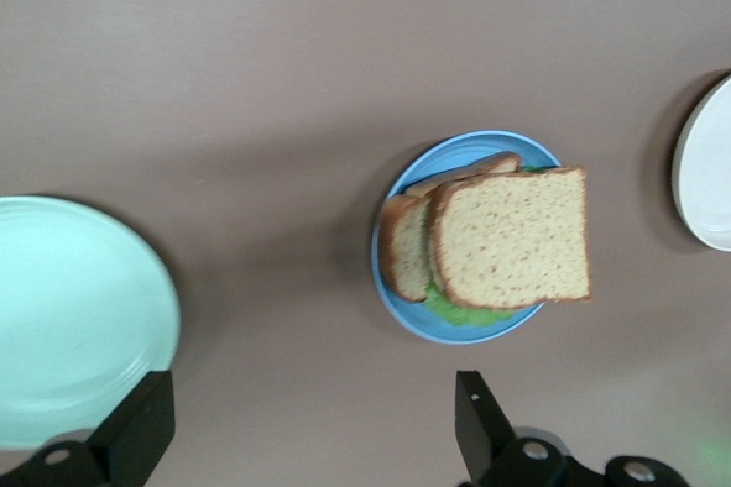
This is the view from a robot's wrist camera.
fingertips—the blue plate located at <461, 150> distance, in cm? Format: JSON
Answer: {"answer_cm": 29.4}
